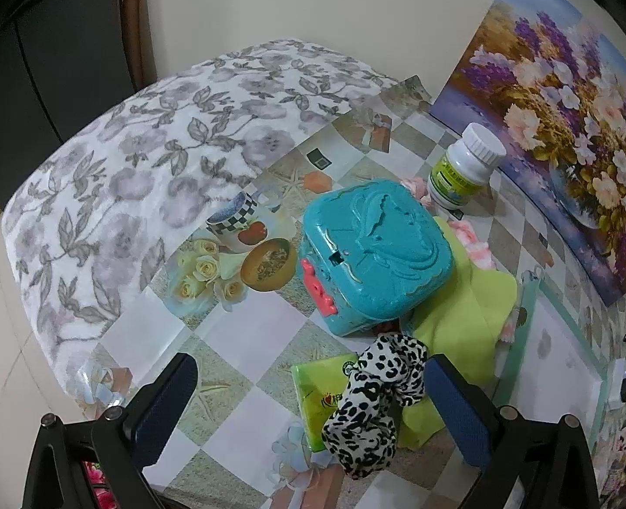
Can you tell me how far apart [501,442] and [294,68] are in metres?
0.53

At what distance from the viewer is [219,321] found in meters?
0.19

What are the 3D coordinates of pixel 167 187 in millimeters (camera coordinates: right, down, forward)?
(-145, -70, 236)

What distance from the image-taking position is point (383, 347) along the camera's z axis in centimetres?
14.2

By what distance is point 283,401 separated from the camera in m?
0.17

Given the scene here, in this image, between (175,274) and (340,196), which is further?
(175,274)

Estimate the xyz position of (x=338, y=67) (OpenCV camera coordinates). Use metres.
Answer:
(0.050, -0.363, 0.424)

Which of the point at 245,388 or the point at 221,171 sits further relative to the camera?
the point at 221,171

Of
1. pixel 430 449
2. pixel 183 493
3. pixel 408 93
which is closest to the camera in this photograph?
pixel 183 493

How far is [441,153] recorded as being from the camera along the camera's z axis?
13.48 inches

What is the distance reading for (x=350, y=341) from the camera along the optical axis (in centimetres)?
19.9

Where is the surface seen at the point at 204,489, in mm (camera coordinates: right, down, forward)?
(-78, 165, 123)

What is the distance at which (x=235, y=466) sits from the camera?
13.9cm

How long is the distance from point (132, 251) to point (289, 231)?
14.6cm

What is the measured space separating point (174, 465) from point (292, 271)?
0.18 meters

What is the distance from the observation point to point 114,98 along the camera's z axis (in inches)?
31.58

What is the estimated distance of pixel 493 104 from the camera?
1.036 ft

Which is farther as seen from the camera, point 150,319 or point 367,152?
point 367,152

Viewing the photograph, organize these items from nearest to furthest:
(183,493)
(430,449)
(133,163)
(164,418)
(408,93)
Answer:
1. (164,418)
2. (183,493)
3. (430,449)
4. (133,163)
5. (408,93)

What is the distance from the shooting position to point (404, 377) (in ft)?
0.44

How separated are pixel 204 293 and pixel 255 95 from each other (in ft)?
0.96

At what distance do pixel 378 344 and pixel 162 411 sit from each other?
0.386ft

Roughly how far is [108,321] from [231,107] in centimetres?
29.6
